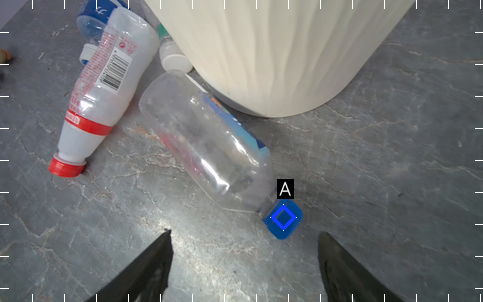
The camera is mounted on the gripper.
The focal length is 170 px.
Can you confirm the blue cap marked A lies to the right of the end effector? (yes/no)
Yes
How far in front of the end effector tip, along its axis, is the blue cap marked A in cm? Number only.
3.2
